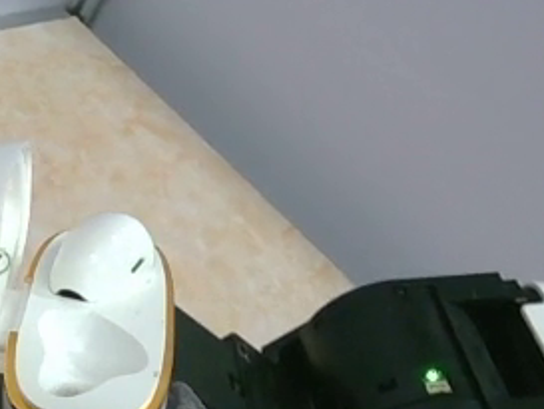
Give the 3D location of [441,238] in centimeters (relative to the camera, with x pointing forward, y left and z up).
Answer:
(91.9, -16.2, -3.6)

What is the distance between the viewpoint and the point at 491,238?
2.947 feet

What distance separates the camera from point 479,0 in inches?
33.43

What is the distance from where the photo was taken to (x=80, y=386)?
110mm

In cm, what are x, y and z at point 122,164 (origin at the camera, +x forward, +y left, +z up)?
(80.0, 14.1, 3.7)

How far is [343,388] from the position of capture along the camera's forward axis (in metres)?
0.28

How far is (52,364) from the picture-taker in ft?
0.37

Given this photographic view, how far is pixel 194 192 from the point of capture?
0.84m

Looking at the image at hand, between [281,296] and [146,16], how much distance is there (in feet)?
1.24

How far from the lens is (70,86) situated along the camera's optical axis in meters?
0.84

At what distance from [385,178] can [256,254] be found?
0.575 feet

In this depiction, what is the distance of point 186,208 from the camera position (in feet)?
2.66

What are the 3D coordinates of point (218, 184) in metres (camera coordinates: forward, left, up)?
(0.879, 0.057, 0.019)

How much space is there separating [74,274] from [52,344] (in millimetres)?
14

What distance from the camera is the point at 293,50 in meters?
0.93

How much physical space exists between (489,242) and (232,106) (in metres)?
0.30
